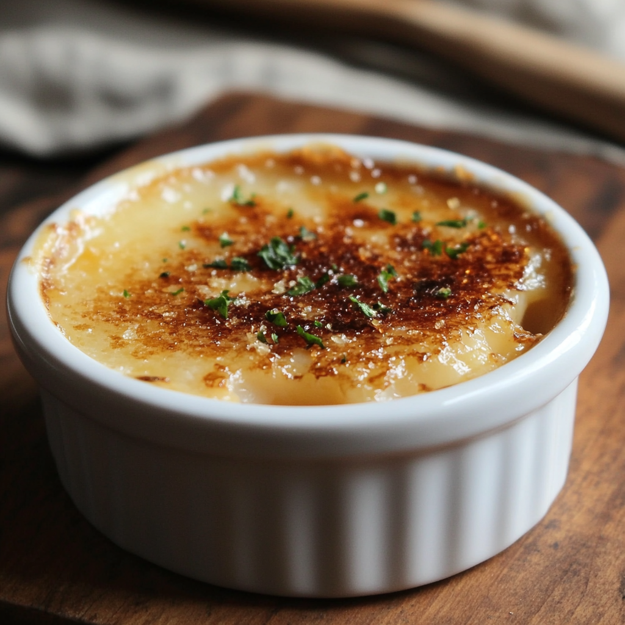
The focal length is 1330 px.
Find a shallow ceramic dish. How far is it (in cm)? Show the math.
Location: (314, 454)
Endpoints: (52, 445), (568, 433)
Span in the image = sqrt((568 - 52)^2 + (445 - 433)^2) = 516 px
Actual span ≈ 8.4 cm
Distance from the camera = focal length * actual span / span in the image = 1330 * 8.4 / 516 = 21.7 cm
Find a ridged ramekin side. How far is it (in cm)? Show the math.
Location: (317, 503)
Endpoints: (77, 503), (549, 503)
Span in the image = 549 - 77 = 472 px
Actual span ≈ 7.7 cm
Distance from the camera = focal length * actual span / span in the image = 1330 * 7.7 / 472 = 21.7 cm
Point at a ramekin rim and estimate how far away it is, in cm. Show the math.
Location: (354, 414)
Endpoints: (12, 331), (603, 309)
Span in the image = sqrt((603 - 12)^2 + (331 - 309)^2) = 591 px
Actual span ≈ 9.4 cm
Distance from the camera = focal length * actual span / span in the image = 1330 * 9.4 / 591 = 21.2 cm
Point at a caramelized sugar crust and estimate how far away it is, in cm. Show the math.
Location: (330, 245)
Endpoints: (45, 297), (570, 263)
Span in the image = sqrt((570 - 45)^2 + (297 - 263)^2) = 526 px
Actual span ≈ 9.5 cm
Distance from the camera = focal length * actual span / span in the image = 1330 * 9.5 / 526 = 24.0 cm
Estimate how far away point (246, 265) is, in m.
0.25
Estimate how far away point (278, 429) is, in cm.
20.0
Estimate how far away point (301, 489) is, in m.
0.21
